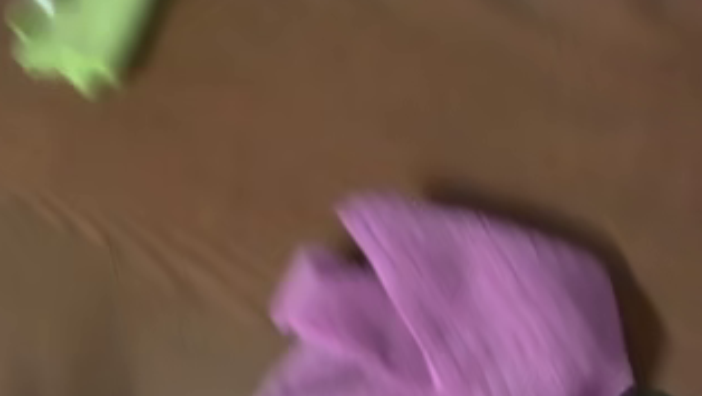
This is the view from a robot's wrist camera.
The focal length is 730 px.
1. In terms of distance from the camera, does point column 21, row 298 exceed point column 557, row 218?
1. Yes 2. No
1.
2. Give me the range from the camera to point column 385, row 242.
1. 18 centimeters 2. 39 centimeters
2.
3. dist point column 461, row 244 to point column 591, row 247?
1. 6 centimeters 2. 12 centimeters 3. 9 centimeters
1.
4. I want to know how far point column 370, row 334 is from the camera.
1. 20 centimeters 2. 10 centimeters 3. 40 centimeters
3.
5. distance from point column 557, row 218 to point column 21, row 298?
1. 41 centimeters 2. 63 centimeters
1.
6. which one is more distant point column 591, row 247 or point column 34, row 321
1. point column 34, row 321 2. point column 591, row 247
1.
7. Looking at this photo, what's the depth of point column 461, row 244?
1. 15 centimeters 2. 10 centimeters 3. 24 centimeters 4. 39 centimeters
4.
